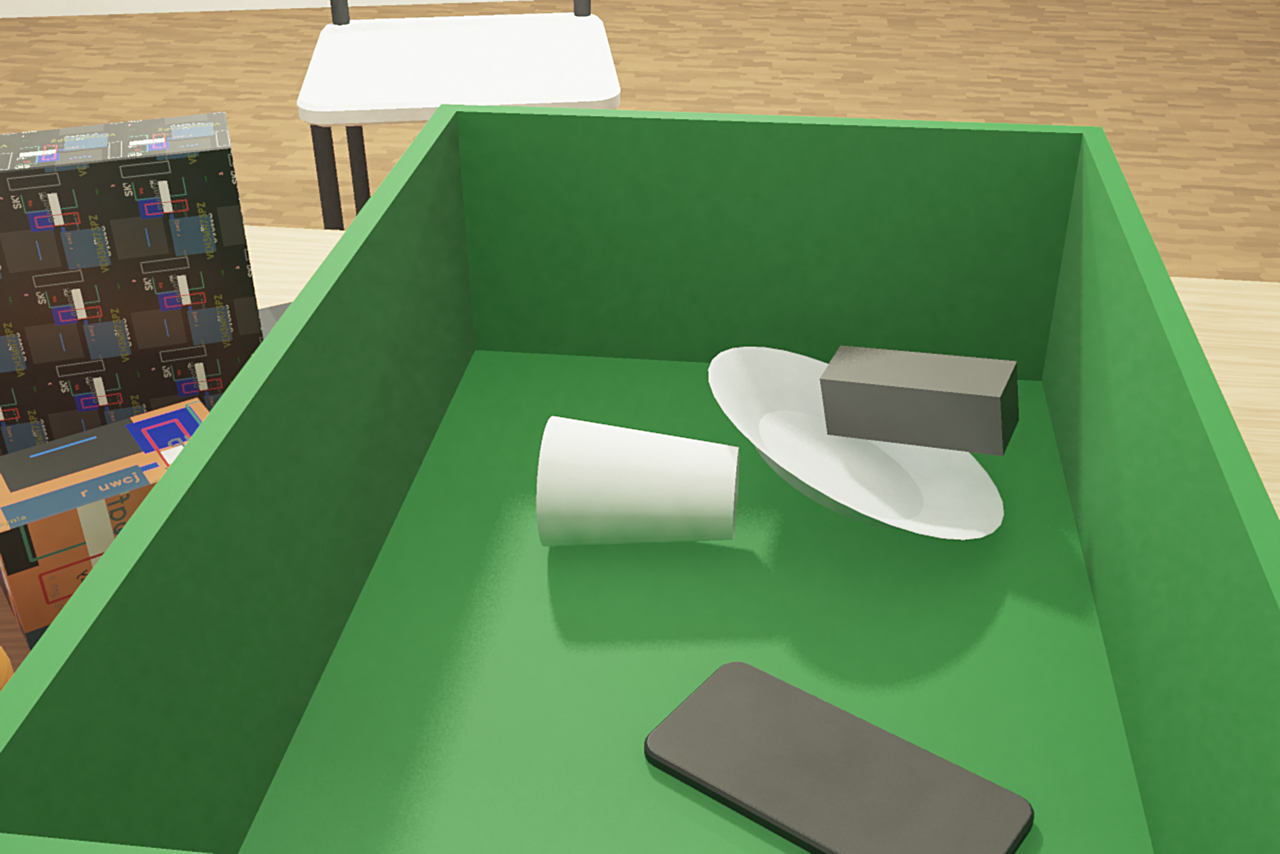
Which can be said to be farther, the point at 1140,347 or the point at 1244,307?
the point at 1244,307

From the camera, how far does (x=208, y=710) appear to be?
0.537m

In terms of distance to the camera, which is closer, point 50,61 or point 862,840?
point 862,840

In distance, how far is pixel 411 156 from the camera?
31.10 inches

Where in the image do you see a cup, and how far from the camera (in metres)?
(632,487), 0.711 metres

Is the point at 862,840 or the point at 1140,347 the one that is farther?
the point at 1140,347

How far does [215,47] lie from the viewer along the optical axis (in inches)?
144.07

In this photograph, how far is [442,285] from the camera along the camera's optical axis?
84.7cm

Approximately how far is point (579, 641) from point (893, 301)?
1.089ft

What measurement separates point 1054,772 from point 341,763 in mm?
314

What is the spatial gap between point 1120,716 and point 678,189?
409 mm

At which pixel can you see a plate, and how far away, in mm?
[847,465], 775 mm

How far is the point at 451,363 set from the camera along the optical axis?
88.1cm

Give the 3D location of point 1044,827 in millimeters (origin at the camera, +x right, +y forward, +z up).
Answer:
(170, 584, -168)

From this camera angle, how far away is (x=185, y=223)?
73.8cm

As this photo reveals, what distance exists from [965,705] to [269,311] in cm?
52.2

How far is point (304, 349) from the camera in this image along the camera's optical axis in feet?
2.026

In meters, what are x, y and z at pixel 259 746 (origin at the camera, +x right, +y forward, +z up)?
(-0.162, 0.592, -0.136)

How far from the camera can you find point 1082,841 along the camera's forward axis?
578mm
